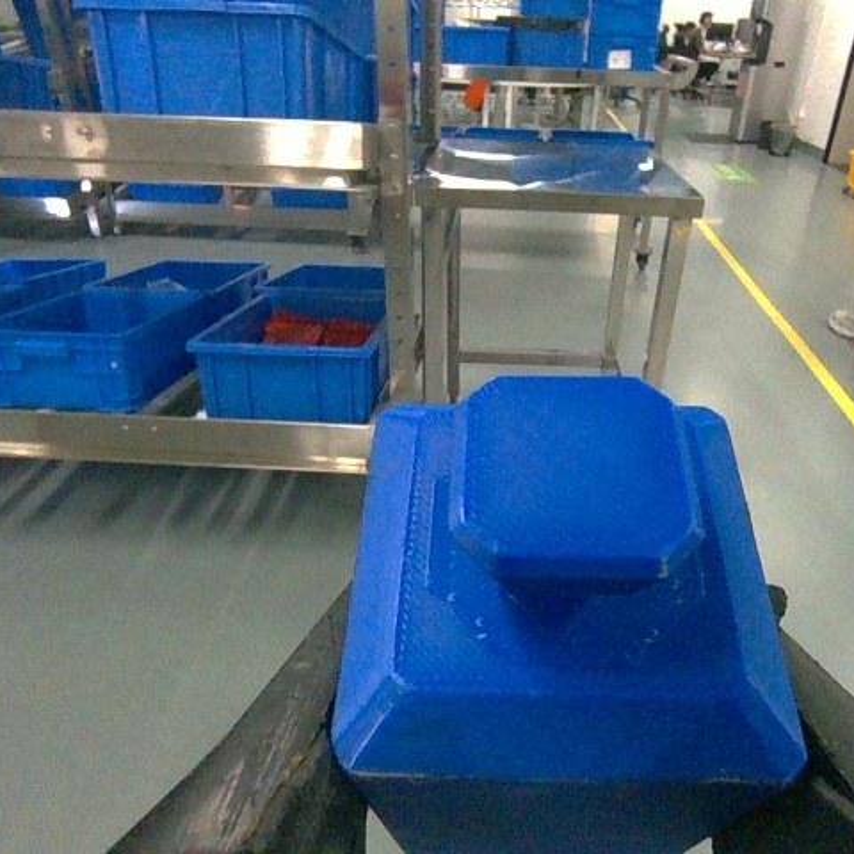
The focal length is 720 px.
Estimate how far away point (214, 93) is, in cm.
110.6
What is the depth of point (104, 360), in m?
1.414
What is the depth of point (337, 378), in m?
1.388
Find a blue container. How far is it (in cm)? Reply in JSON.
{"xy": [566, 684], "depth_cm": 6.3}
